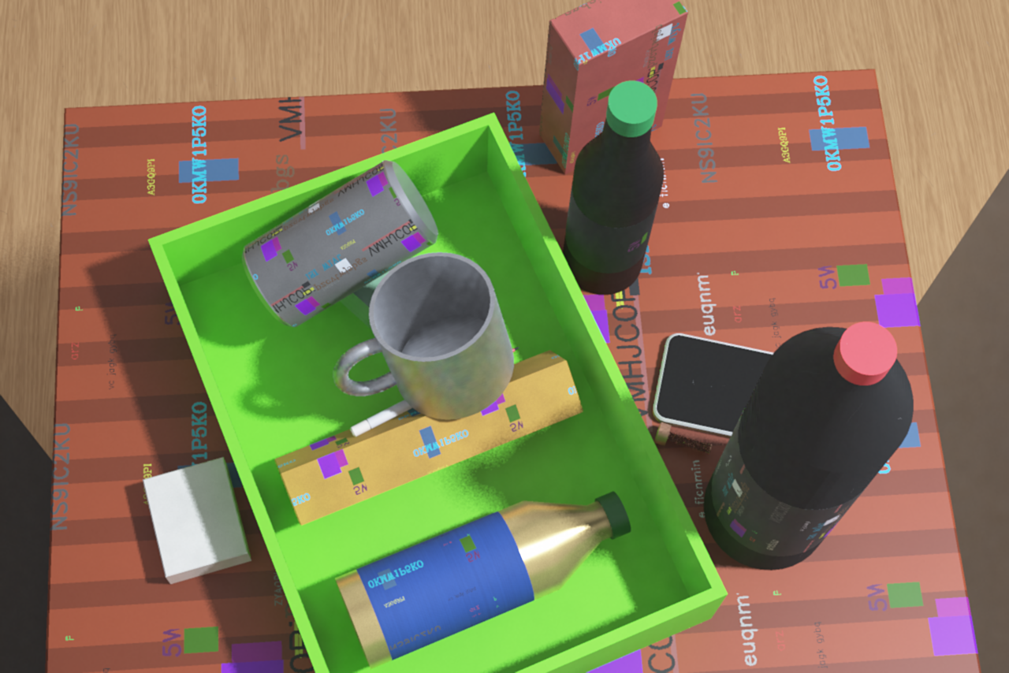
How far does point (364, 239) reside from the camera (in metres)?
1.085

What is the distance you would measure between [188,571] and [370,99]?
39.2 cm

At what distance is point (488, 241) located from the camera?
1213mm

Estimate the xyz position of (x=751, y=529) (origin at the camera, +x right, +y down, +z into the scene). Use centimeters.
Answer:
(16.0, 12.5, 105.8)

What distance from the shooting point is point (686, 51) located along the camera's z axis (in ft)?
7.652

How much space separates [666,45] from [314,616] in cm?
46.1

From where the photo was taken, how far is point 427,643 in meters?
1.067

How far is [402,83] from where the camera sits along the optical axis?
2302mm

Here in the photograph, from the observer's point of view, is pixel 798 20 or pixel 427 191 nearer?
pixel 427 191

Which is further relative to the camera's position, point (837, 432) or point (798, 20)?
point (798, 20)

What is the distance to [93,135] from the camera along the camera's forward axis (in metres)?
1.242

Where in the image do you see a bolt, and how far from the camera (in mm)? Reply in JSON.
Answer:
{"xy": [667, 436], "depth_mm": 1148}

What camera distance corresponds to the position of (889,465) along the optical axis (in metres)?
1.160

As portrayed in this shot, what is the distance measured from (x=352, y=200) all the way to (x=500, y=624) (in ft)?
0.994

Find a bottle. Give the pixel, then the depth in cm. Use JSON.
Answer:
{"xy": [473, 573], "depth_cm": 105.6}

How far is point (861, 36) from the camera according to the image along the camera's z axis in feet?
7.705

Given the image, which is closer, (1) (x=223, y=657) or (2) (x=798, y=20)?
(1) (x=223, y=657)

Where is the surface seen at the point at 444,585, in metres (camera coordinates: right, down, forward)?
(-0.038, 0.161, 1.053)

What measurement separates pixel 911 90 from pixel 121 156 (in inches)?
55.25
